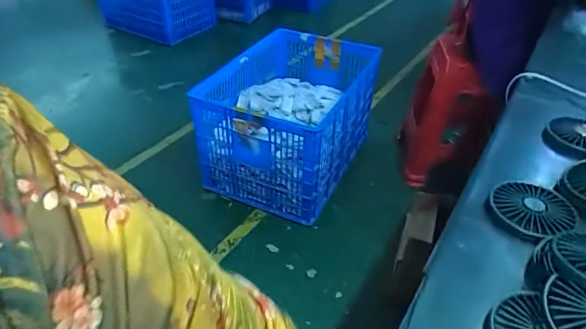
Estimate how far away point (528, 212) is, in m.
0.46
